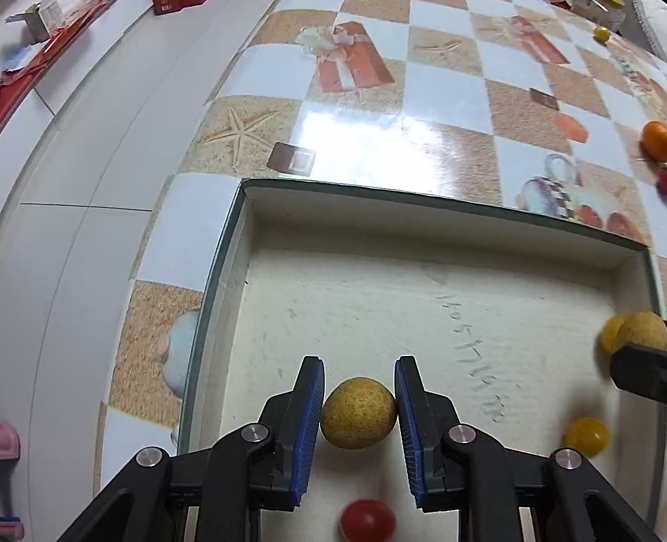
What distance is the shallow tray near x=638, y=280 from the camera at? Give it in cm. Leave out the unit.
13.6

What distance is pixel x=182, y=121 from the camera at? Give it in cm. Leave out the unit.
96.2

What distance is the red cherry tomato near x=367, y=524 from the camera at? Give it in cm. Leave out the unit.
10.4

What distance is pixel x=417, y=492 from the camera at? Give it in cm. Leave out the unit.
6.6

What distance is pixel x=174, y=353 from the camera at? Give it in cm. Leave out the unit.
14.7

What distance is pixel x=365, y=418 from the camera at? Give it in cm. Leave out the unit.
10.6

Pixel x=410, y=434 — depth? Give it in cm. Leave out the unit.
8.1

